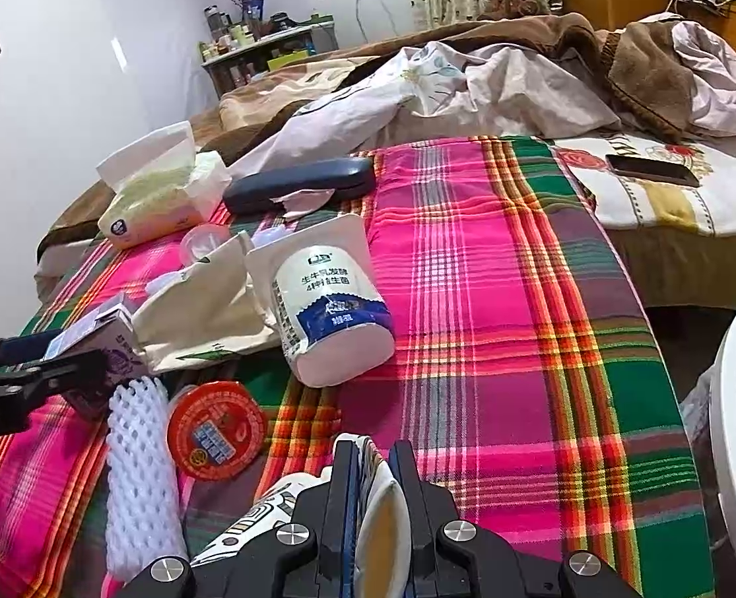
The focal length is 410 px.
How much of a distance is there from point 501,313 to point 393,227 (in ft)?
0.371

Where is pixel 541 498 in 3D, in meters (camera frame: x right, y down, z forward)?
(0.066, 0.073, 0.129)

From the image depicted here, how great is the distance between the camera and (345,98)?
0.588m

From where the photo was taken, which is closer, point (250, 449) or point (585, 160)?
point (250, 449)

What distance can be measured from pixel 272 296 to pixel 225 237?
0.428 feet

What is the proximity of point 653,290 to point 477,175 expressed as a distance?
368mm

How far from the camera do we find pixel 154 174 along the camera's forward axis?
1.239 feet

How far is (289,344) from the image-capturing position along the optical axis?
0.172 metres

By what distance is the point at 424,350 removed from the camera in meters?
0.198

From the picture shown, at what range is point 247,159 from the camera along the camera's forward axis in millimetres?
542

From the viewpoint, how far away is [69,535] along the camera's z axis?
0.152 meters

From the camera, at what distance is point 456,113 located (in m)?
0.592

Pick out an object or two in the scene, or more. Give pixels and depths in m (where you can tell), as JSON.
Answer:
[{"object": "red lid", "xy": [218, 431], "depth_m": 0.160}, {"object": "yogurt carton", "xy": [323, 312], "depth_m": 0.169}, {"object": "white foam net", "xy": [138, 477]}, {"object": "white bin", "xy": [733, 431]}, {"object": "phone", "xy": [653, 170], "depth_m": 0.512}, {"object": "crushed patterned paper cup", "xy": [376, 576], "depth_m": 0.078}]

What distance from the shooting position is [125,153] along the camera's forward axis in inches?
14.45

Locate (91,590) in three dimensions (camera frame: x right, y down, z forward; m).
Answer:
(-0.139, 0.137, 0.126)

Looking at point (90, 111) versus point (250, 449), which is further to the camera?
point (90, 111)

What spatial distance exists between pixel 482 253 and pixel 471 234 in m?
0.023

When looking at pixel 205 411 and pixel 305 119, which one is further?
pixel 305 119
